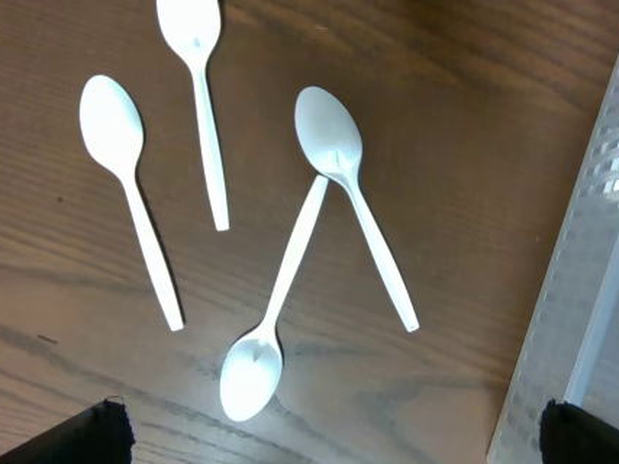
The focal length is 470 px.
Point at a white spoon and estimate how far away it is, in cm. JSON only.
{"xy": [110, 121], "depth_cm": 29.3}
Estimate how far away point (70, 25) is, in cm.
29.2
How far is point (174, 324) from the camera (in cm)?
30.2
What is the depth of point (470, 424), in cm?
31.1
